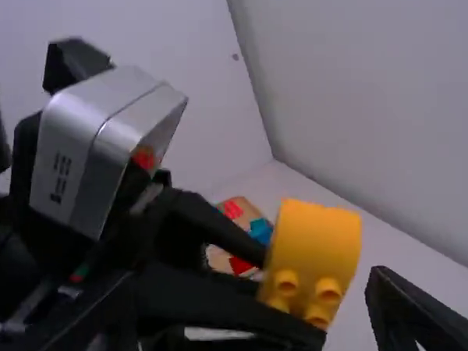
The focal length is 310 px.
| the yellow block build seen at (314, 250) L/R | Right |
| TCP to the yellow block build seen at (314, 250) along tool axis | 1.8 centimeters |
